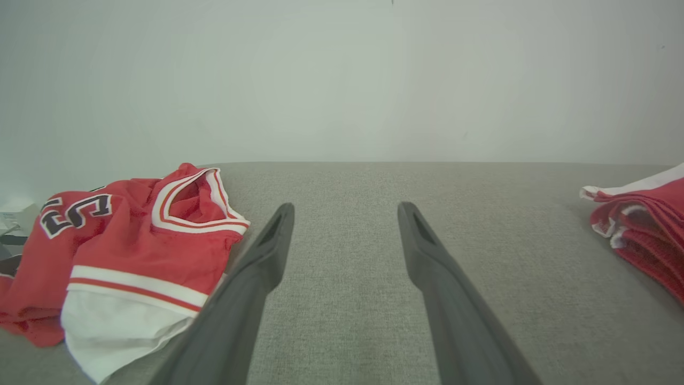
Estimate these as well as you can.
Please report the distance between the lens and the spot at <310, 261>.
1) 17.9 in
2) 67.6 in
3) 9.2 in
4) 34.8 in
3

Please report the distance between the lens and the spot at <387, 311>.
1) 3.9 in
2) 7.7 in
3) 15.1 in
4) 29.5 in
2

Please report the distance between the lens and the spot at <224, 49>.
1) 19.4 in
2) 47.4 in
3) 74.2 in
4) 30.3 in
1

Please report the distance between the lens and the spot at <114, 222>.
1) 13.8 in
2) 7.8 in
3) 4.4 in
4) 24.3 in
2

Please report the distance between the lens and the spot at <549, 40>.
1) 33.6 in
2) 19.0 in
2

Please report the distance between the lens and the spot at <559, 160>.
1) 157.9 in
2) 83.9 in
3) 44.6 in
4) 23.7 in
4

